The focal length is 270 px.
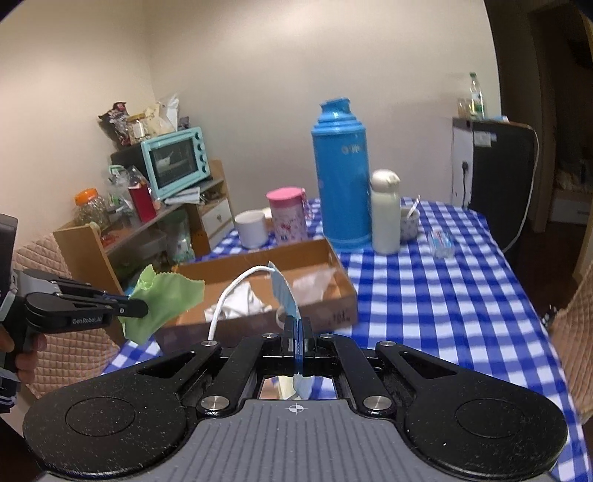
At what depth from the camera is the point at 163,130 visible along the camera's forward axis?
3.717ft

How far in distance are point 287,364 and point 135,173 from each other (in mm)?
1218

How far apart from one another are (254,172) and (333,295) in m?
1.120

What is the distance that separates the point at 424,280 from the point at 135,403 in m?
0.554

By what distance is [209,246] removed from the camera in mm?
1384

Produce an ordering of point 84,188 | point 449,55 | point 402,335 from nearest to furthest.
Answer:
point 402,335 → point 449,55 → point 84,188

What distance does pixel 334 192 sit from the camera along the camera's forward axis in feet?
2.013

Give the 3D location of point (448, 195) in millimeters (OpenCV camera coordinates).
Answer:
(760, -304, 1208)

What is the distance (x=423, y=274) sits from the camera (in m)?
0.534

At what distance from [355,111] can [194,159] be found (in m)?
0.866

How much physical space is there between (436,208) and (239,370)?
0.912 m

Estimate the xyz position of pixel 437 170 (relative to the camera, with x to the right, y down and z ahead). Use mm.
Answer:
(688, -415, 1169)

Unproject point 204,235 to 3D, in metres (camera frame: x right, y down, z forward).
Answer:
(-0.461, -0.104, 1.354)

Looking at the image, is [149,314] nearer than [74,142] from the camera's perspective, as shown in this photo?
Yes

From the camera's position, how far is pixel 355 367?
74 millimetres

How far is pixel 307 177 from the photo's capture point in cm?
139.1

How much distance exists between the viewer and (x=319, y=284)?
49.4 cm

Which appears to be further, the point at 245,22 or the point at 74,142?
the point at 245,22

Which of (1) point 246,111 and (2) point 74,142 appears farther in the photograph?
(1) point 246,111

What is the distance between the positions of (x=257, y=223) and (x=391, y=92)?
0.923 m

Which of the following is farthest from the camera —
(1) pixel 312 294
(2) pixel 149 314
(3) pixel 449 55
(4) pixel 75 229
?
(3) pixel 449 55

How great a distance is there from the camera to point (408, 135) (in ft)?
3.728

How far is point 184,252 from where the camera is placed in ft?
4.360
